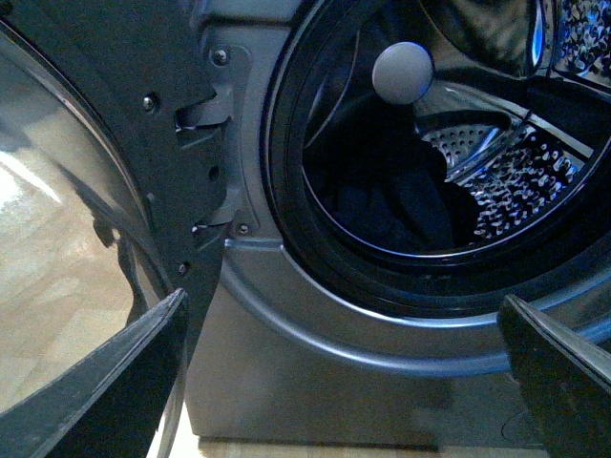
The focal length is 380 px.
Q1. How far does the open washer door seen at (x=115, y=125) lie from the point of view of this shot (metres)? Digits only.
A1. 0.197

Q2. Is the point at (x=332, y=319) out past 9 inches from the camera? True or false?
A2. true

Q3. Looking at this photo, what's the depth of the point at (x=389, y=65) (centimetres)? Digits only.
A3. 69.9

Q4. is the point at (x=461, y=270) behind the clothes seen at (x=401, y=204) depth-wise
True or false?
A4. false

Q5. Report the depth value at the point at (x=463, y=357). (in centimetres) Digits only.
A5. 46.2

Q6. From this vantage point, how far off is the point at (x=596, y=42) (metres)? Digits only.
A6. 0.583

